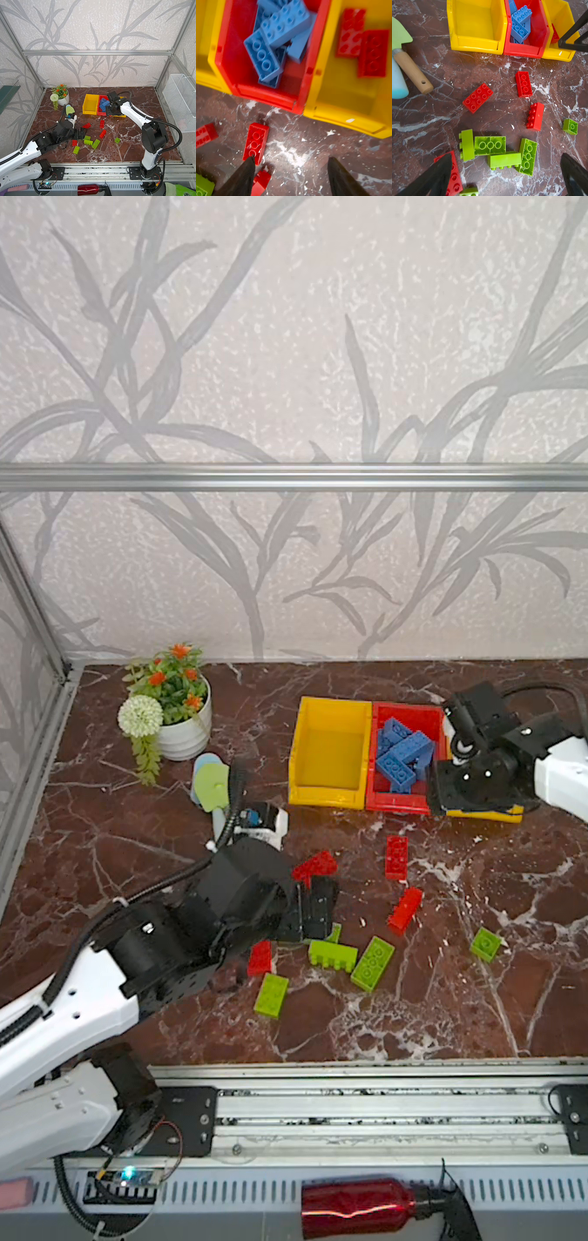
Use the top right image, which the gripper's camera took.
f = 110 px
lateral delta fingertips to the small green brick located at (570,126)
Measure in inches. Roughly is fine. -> right: 7 inches
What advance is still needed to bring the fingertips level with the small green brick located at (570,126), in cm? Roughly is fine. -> 17 centimeters
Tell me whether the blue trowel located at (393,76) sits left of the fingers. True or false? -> true
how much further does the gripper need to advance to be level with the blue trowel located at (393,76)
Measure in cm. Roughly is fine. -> 12 centimeters
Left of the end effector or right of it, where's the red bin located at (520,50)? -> right
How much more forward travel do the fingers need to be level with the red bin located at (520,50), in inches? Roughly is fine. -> 10 inches
